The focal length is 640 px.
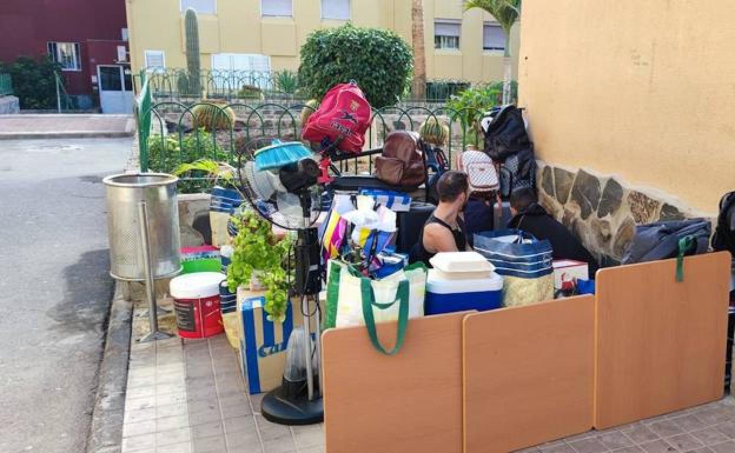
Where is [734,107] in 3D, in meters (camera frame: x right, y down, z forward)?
(2.11, -0.68, 3.66)

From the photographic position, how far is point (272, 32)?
952 inches

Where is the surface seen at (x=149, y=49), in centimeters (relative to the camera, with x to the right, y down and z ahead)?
(-782, -636, 2292)

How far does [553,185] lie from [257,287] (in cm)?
293

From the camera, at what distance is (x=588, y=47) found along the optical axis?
5.01m

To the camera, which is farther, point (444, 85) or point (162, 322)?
point (444, 85)

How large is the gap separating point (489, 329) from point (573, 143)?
284 cm

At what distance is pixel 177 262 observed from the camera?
15.4 feet

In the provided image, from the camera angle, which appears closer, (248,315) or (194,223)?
(248,315)

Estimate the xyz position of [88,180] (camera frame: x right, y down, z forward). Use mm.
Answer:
(-4970, -822, 11344)

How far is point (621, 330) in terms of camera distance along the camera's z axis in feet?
10.6

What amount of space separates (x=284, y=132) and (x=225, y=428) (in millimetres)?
7767

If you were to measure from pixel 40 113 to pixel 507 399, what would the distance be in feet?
90.3

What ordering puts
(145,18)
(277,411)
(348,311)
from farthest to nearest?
(145,18), (277,411), (348,311)

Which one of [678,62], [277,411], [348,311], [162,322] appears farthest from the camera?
[162,322]

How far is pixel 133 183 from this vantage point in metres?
4.46

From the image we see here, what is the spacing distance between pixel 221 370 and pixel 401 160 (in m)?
2.16

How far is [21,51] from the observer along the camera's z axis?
88.2 feet

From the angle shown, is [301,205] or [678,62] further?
[678,62]

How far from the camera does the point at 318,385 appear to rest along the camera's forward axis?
359 centimetres

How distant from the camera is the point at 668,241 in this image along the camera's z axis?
3.50 m

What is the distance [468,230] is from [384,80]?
18.8 feet

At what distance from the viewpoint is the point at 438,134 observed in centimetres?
917
